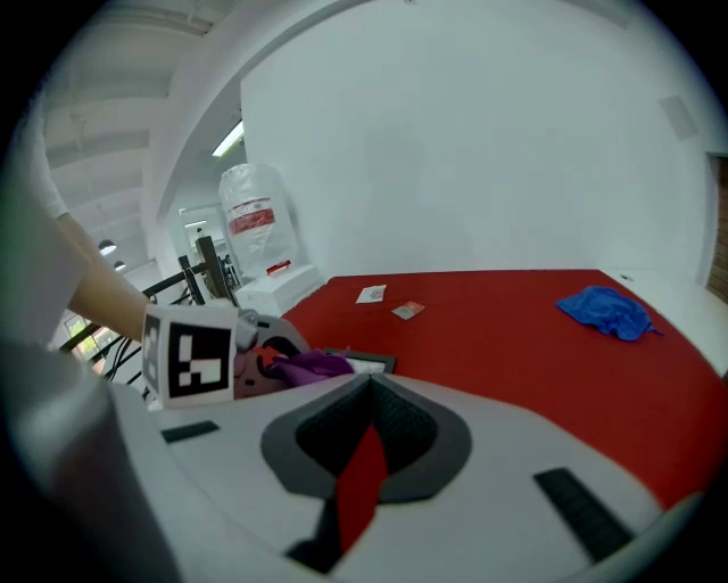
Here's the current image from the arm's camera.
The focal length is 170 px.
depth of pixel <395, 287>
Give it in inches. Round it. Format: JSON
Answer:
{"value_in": 23}
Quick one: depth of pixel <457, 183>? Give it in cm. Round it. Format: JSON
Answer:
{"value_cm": 50}
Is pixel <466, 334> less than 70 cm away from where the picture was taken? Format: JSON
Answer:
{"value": true}
